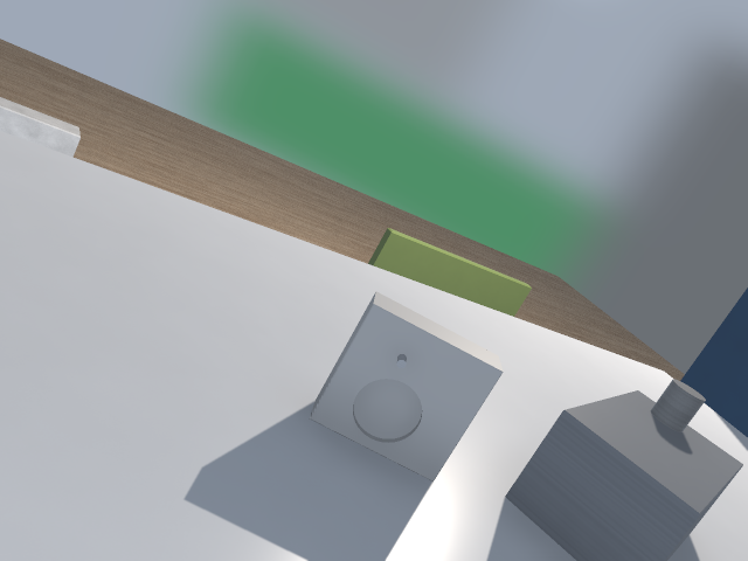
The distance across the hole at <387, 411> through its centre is 0.034 meters.
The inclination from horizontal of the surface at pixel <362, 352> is 90°.
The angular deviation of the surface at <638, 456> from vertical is 90°.
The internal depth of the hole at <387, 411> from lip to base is 0.004 meters.
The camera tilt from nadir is 75°.
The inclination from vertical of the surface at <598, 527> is 0°.
